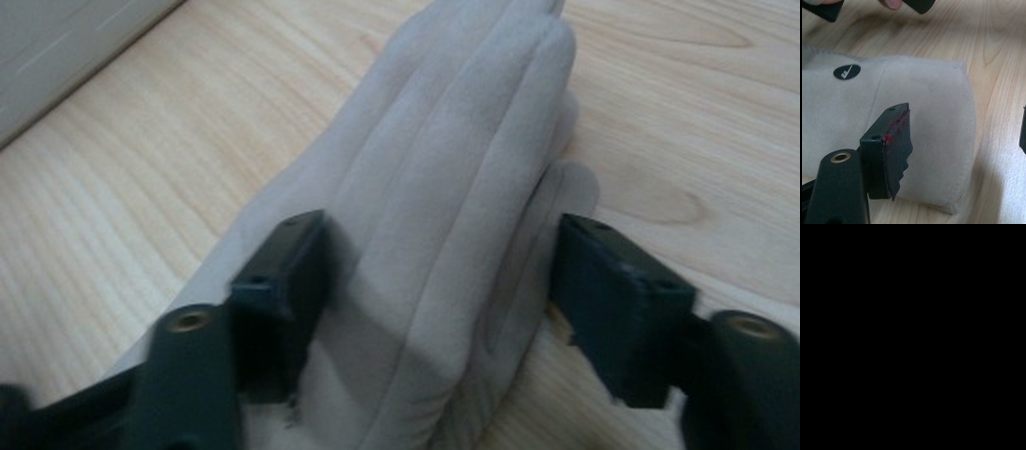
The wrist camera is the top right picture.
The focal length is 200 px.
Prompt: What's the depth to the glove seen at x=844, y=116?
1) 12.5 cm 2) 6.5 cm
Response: 1

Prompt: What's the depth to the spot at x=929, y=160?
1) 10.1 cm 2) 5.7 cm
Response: 1

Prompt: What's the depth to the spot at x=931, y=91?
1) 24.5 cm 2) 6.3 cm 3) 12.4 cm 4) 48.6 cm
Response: 3

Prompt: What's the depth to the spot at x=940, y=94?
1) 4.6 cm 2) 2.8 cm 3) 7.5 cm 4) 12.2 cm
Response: 4

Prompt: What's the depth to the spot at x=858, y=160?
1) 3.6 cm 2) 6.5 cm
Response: 2

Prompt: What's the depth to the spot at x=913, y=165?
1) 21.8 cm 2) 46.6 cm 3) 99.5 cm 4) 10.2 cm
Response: 4

